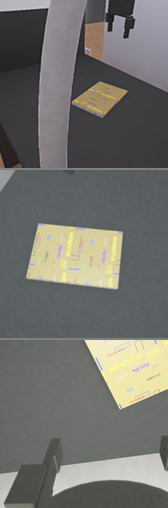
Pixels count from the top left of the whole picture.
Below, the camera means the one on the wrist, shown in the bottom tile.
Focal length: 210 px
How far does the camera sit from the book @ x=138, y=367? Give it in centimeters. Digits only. 42
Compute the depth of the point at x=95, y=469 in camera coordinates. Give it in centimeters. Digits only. 85
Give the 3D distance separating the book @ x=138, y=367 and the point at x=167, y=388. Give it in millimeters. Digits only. 85
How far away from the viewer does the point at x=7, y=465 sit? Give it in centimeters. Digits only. 61
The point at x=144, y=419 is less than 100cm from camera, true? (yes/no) Yes.
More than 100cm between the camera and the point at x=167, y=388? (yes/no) No.
